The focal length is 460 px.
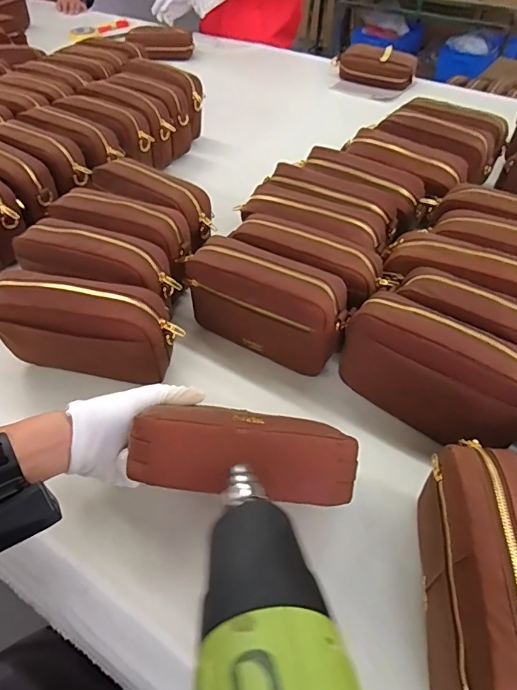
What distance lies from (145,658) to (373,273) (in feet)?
1.431

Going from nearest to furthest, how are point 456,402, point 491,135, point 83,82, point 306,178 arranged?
point 456,402, point 306,178, point 491,135, point 83,82

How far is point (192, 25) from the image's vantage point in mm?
1508

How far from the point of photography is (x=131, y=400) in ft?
1.370

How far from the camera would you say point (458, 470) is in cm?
35.8

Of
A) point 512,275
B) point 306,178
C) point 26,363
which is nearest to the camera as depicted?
point 512,275

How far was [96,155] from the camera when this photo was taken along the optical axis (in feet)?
2.428

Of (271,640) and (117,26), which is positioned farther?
(117,26)

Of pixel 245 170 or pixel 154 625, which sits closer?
pixel 154 625

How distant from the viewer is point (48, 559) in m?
0.401

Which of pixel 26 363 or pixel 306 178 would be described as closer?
pixel 26 363

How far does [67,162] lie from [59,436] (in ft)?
1.584

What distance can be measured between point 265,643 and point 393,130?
30.98 inches

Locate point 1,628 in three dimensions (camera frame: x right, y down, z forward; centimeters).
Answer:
(-37.1, 40.9, 64.3)

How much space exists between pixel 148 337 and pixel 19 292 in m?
0.142

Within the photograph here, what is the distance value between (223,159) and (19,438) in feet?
2.431

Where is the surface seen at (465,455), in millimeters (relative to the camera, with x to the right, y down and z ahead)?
(163, 87, 363)

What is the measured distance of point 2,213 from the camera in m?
0.622

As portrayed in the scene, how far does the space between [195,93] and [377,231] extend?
542 mm

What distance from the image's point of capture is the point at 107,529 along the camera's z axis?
0.447 m

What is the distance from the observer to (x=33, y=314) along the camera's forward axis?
0.469 meters

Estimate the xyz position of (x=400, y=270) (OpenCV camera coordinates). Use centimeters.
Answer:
(16.7, -8.7, 54.7)

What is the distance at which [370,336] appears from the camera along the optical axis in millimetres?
475
